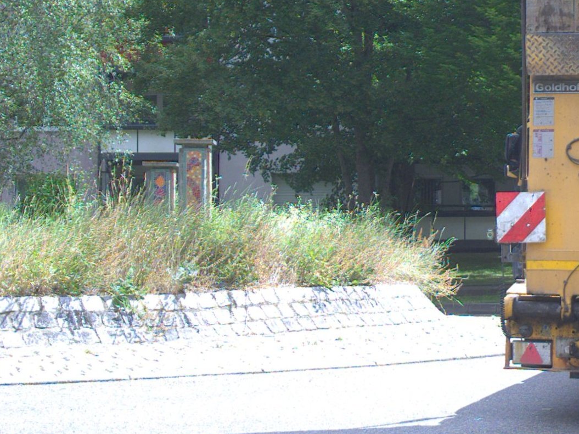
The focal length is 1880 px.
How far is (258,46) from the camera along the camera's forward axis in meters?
35.9

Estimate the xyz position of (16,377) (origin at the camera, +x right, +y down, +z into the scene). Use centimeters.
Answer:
(-185, 108, 1281)

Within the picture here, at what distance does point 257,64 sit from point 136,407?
25.8 m

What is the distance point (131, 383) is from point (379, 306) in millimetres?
4930

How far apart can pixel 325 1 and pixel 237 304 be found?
64.5 feet

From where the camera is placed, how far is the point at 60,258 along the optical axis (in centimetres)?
1519

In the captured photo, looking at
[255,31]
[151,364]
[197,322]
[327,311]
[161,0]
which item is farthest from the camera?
[161,0]

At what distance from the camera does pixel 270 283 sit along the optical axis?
645 inches

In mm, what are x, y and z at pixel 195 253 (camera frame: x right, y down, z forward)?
(-792, 304, 15852)

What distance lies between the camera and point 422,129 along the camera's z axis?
122ft

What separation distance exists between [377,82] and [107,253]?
20.7 meters

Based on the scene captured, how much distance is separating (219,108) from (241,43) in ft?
4.32

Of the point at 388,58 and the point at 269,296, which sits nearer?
the point at 269,296

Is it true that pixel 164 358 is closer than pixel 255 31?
Yes

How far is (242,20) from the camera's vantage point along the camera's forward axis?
37.4m

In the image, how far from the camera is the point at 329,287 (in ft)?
55.1

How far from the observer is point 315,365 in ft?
44.5

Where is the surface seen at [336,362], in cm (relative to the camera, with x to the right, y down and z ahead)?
(34, 106, 1373)

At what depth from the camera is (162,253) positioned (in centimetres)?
1570

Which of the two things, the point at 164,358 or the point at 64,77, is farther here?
the point at 64,77

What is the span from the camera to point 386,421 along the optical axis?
11.0m

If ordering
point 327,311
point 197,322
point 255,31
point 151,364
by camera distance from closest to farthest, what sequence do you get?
point 151,364, point 197,322, point 327,311, point 255,31

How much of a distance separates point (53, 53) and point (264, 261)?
23675mm
